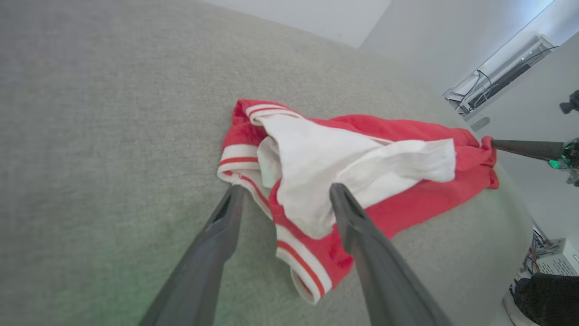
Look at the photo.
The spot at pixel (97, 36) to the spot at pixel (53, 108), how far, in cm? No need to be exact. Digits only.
8
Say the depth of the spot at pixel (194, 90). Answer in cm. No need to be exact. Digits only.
17
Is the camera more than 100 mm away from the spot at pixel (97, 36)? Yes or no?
yes
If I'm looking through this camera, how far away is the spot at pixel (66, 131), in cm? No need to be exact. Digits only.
12
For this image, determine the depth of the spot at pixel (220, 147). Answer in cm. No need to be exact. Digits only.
15
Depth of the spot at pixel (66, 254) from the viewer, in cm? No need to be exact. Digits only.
9
